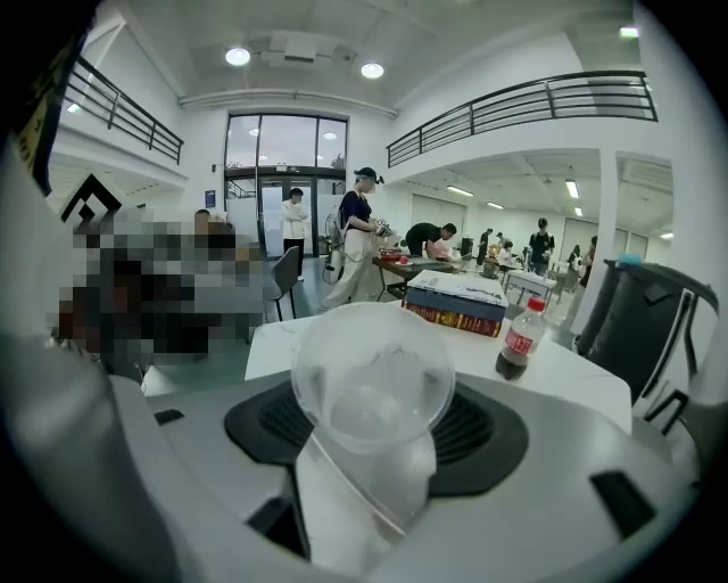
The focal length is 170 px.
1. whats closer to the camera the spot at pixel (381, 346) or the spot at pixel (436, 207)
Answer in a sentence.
Between the spot at pixel (436, 207) and the spot at pixel (381, 346), the nearer to the camera turns out to be the spot at pixel (381, 346).
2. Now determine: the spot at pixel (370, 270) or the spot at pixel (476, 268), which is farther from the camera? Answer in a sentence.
Between the spot at pixel (370, 270) and the spot at pixel (476, 268), the more distant from the lens is the spot at pixel (476, 268).
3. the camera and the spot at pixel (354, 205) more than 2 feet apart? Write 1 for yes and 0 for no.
1
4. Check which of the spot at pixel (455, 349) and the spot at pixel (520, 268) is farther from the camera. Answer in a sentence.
Of the spot at pixel (455, 349) and the spot at pixel (520, 268), the one with the larger depth is the spot at pixel (520, 268).
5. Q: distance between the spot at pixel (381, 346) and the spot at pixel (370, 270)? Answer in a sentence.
The spot at pixel (381, 346) and the spot at pixel (370, 270) are 6 feet apart.
